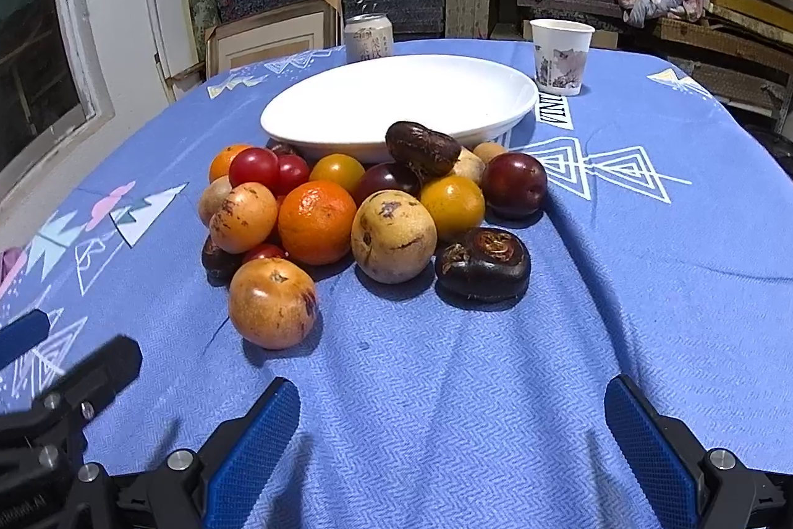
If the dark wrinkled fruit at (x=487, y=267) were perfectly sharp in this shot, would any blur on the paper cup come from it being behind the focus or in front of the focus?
behind the focus
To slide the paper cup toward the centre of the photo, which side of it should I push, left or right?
right
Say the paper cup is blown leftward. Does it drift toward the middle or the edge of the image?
the middle
